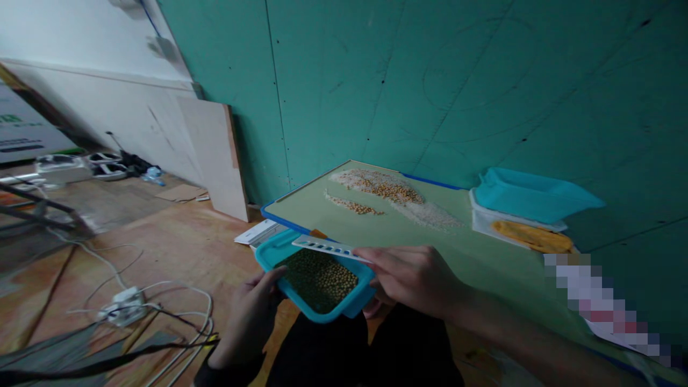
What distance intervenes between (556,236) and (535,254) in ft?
0.371

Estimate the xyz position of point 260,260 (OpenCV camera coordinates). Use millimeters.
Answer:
(-144, 154, 284)

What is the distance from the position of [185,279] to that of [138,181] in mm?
1775

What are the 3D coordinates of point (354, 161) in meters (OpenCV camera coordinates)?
(0.039, -0.159, 0.664)

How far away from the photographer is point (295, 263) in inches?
14.60

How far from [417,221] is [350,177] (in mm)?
247

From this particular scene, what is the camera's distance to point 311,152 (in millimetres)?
764

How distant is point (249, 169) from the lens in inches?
44.06

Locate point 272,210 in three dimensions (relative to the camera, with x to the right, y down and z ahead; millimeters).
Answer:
(-163, 54, 375)

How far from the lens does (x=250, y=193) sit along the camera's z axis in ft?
4.439

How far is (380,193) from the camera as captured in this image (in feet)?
1.550

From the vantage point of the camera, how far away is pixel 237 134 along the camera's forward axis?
2.948ft

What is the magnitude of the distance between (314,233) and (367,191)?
0.716 feet

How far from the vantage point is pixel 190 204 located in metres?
1.407

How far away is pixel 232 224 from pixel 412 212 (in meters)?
1.287

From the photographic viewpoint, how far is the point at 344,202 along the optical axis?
414mm

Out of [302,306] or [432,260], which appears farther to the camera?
[302,306]

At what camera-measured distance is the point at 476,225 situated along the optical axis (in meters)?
0.392

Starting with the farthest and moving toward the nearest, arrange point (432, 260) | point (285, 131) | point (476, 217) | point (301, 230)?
point (285, 131), point (476, 217), point (301, 230), point (432, 260)

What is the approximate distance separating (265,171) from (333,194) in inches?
30.21

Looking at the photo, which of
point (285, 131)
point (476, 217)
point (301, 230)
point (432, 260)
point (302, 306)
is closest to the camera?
point (432, 260)
